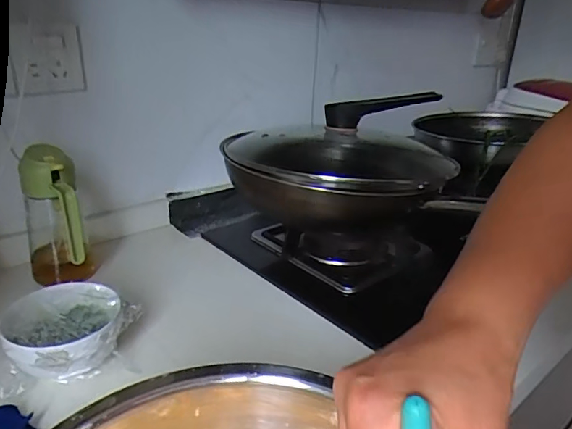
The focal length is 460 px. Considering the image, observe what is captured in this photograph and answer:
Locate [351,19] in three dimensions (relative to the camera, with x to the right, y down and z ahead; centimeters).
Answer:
(15.1, -44.8, 106.8)

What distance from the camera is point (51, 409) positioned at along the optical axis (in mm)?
456

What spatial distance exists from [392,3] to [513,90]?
0.38m

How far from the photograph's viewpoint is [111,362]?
0.48 metres

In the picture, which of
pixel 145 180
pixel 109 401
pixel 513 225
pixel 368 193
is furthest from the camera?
pixel 145 180

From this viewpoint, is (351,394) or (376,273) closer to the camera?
(351,394)

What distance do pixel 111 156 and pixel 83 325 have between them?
0.87 meters

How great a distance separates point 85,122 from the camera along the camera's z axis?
1152 millimetres

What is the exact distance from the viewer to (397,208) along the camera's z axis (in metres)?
0.57

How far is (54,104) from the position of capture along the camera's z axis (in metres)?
0.68

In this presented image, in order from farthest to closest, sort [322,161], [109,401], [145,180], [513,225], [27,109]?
[145,180] > [322,161] > [27,109] > [109,401] > [513,225]

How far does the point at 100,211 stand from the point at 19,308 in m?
0.29

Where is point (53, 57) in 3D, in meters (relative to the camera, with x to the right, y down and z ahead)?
(-0.328, -0.222, 0.657)

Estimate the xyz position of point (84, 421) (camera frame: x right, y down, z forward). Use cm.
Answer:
(-12.4, 12.7, 28.5)

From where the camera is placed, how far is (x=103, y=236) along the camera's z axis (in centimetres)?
76.2

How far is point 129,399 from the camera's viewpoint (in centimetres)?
30.6

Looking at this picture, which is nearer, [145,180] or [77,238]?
[77,238]

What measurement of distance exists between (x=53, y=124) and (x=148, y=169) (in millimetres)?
574

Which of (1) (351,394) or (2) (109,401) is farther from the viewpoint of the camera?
(2) (109,401)

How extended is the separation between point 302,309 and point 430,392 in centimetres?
41.9

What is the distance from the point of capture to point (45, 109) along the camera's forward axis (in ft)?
2.20

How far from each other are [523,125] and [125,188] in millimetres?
1030

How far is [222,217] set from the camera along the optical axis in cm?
90.5
